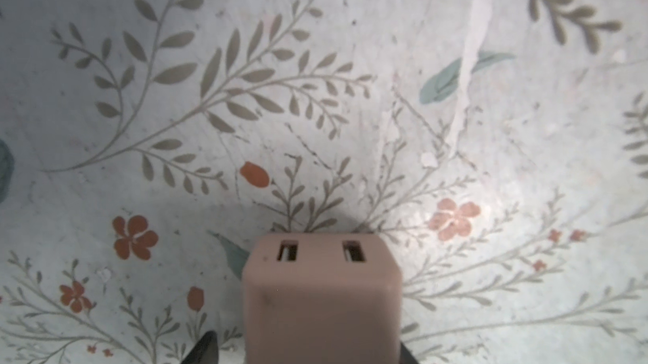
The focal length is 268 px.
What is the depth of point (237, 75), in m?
0.075
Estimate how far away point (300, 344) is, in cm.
6.6
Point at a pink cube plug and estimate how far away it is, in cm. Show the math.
Position in the image: (321, 327)
Endpoints: (245, 329), (400, 332)
Size in the image = sqrt((400 - 245)^2 + (332 - 329)^2) = 155 px
Actual size ≈ 3.8 cm
Distance = focal length * actual size / size in the image = 268 * 3.8 / 155 = 6.6 cm
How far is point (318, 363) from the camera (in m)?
0.067
